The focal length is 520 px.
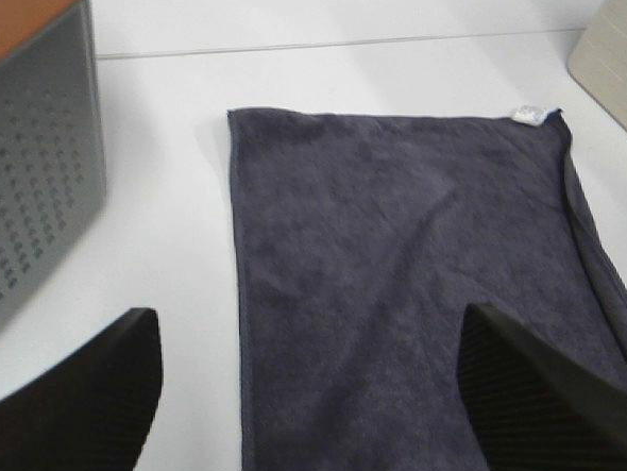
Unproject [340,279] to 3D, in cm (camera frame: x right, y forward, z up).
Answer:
(1.9, 36.9, -3.0)

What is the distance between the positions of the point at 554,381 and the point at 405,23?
0.551 metres

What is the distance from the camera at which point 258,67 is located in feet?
1.570

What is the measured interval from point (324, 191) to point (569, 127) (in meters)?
0.284

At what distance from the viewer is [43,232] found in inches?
11.47

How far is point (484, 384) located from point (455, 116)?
1.402 feet

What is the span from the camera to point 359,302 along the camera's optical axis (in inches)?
14.21

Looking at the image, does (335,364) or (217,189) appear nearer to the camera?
(335,364)

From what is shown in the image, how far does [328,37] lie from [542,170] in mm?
244

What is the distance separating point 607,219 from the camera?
1.517 ft

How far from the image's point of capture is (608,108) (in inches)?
21.80

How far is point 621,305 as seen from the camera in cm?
39.7

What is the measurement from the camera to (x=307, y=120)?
0.442 meters

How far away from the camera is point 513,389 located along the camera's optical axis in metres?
0.097

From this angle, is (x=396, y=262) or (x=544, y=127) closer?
(x=396, y=262)

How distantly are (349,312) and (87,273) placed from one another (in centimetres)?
17.0

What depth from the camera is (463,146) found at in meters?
0.474

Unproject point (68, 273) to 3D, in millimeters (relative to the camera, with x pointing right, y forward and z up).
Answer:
(-153, 331, -24)

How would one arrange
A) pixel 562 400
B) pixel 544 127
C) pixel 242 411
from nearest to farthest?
pixel 562 400 < pixel 242 411 < pixel 544 127

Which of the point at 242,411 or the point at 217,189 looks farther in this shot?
the point at 217,189

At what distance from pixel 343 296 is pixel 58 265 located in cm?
18.4

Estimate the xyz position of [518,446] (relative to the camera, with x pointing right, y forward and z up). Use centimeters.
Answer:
(3.6, 9.7, -3.7)

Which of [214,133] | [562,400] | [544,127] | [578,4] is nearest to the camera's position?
[562,400]
